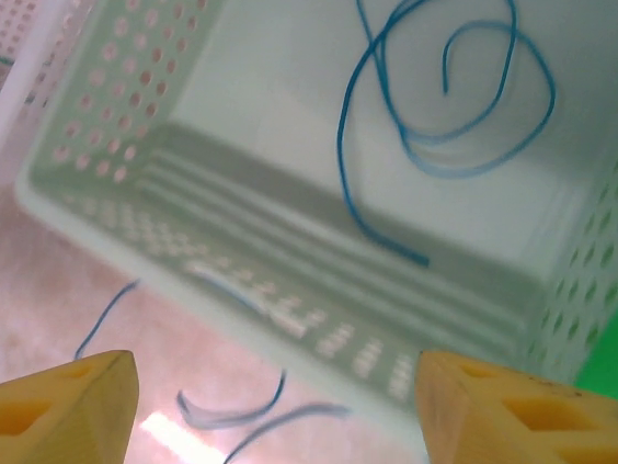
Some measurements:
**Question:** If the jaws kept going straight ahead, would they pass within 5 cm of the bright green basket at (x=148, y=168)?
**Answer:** no

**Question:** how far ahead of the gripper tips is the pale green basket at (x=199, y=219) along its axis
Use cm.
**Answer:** 16.9 cm

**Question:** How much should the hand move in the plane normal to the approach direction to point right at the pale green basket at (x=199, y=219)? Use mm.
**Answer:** 46 mm left, then 50 mm down

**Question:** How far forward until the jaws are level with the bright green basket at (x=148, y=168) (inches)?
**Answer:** 7.8 in

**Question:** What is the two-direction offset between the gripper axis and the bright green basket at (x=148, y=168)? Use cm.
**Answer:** 8.2 cm left, then 2.7 cm down

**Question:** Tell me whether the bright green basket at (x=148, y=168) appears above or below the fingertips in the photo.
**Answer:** above

